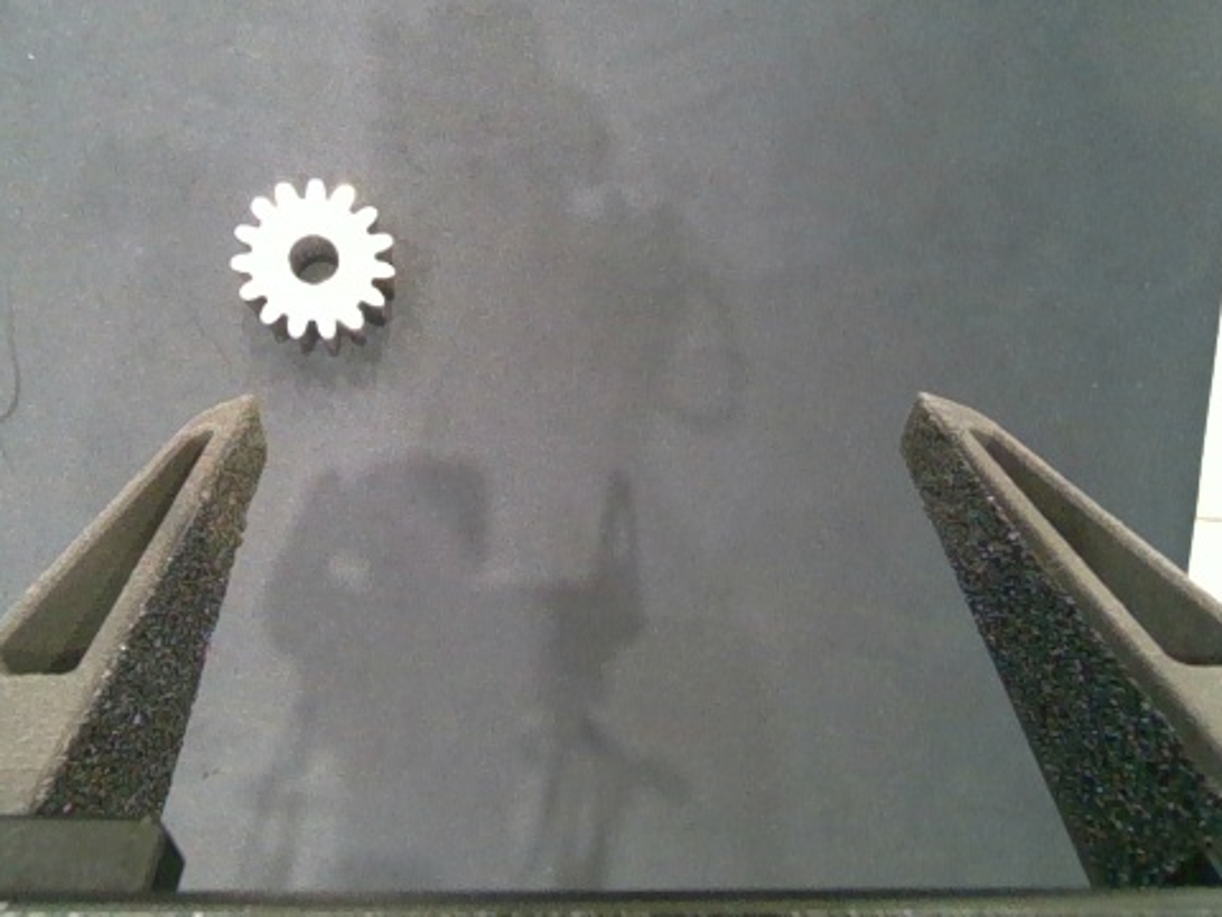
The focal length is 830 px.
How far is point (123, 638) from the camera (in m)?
0.08
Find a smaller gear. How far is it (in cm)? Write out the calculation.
Pixel: (311, 266)
Opposite edges: (301, 339), (325, 183)
Apparent size = sqrt((325 - 301)^2 + (339 - 183)^2) = 158 px
Actual size ≈ 5.0 cm
Depth = focal length * actual size / apparent size = 830 * 5.0 / 158 = 26.3 cm
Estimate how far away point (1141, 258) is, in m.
0.33
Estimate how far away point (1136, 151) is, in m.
0.33
